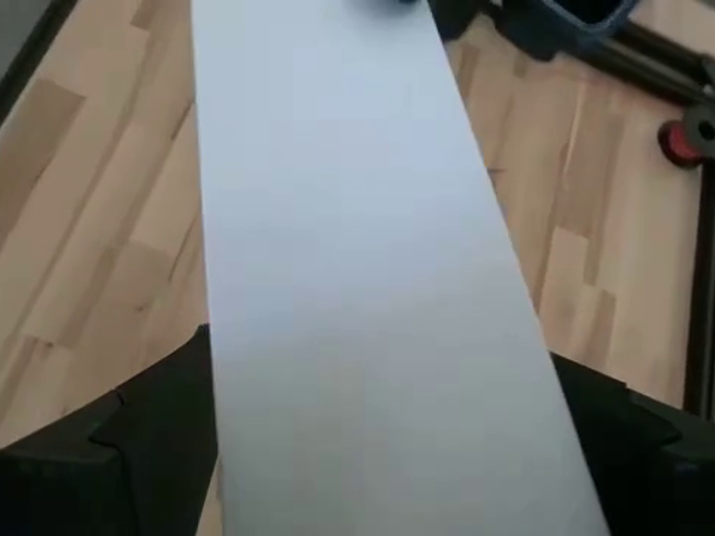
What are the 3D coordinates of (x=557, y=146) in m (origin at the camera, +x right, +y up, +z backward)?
(0.229, 0.140, -0.576)

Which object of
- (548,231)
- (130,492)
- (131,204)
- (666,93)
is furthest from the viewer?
(666,93)

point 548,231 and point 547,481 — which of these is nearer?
point 547,481

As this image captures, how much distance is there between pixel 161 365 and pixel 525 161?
542mm

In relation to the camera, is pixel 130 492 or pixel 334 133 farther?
pixel 334 133

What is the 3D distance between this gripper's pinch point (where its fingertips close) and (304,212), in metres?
0.038

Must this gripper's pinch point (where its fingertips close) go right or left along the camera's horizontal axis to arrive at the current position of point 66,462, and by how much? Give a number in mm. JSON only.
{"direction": "left", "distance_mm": 28}

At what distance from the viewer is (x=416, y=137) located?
0.300 feet

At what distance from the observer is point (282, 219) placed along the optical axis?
8.6 centimetres

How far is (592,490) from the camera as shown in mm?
72

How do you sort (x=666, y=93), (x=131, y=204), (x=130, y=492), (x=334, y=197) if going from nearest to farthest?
(x=130, y=492)
(x=334, y=197)
(x=131, y=204)
(x=666, y=93)

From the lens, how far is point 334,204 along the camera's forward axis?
3.39 inches

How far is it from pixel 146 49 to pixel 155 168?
127 mm

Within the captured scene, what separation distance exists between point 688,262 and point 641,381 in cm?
16.6

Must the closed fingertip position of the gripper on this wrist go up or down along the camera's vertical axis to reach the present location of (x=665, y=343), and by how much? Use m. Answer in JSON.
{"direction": "down", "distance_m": 0.064}

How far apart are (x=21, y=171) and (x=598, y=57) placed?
65.1cm

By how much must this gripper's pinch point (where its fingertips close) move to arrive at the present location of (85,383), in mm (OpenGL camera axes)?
(-219, -74, -257)

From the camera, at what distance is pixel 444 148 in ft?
0.298

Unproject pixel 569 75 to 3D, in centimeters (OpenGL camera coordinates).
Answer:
(25.8, 23.6, -61.1)

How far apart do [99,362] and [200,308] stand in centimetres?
9.2

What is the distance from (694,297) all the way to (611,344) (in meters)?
0.133

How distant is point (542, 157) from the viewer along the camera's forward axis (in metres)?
0.566

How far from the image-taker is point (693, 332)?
56.4cm

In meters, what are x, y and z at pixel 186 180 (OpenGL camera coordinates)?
(-0.158, 0.081, -0.432)

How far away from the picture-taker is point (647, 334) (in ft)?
1.803

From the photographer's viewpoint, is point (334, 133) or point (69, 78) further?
point (69, 78)

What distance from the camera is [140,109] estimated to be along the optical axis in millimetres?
434
